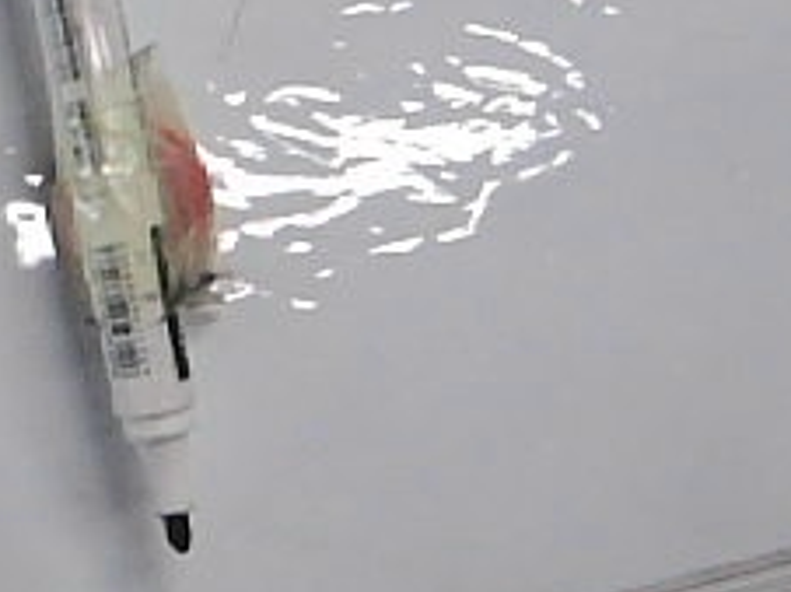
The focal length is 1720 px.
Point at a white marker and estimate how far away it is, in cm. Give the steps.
Pixel: (103, 152)
Endpoints: (58, 172), (151, 157)
Size in the image = √((151 − 58)² + (172 − 157)²) = 94 px
Real size ≈ 1.6 cm
Depth = focal length × real size ÷ size in the image = 1720 × 1.6 ÷ 94 = 29.3 cm
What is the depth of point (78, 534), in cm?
31.6
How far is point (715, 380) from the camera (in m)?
0.338
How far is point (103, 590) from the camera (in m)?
0.317
